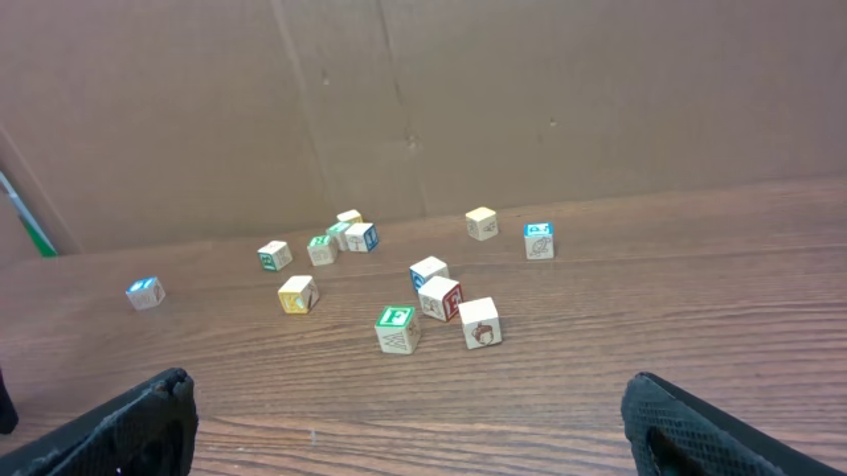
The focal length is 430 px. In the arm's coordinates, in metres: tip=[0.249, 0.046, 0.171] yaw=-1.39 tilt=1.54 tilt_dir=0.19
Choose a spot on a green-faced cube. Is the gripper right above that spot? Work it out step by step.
Green-faced cube: pixel (399, 329)
Where the gripper would land: below the image
Gap right in the image ~ -0.053 m
Gap up in the image ~ 0.230 m
Image right, in the arm's axes = (cos(yaw), sin(yaw)) = (cos(-1.39), sin(-1.39)) = (0.180, -0.984)
Image up, in the arm's axes = (-sin(yaw), cos(yaw)) = (0.984, 0.180)
Move = gap right * image right + gap up * image up = -0.053 * (0.180, -0.984) + 0.230 * (0.984, 0.180) = (0.217, 0.094) m
New position = tip + move = (0.249, 0.046) + (0.217, 0.094) = (0.466, 0.140) m
Length of the move = sqrt(0.217**2 + 0.094**2) = 0.236 m
Lined up (within 0.02 m)? 0.236 >= 0.02, so no
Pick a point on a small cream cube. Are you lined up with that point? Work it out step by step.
Small cream cube: pixel (481, 319)
Where the gripper would land: below the image
Gap right in the image ~ 0.019 m
Gap up in the image ~ 0.224 m
Image right, in the arm's axes = (cos(yaw), sin(yaw)) = (cos(-1.39), sin(-1.39)) = (0.180, -0.984)
Image up, in the arm's axes = (-sin(yaw), cos(yaw)) = (0.984, 0.180)
Move = gap right * image right + gap up * image up = 0.019 * (0.180, -0.984) + 0.224 * (0.984, 0.180) = (0.224, 0.022) m
New position = tip + move = (0.249, 0.046) + (0.224, 0.022) = (0.473, 0.068) m
Length of the move = sqrt(0.224**2 + 0.022**2) = 0.225 m
Lined up (within 0.02 m)? 0.225 >= 0.02, so no
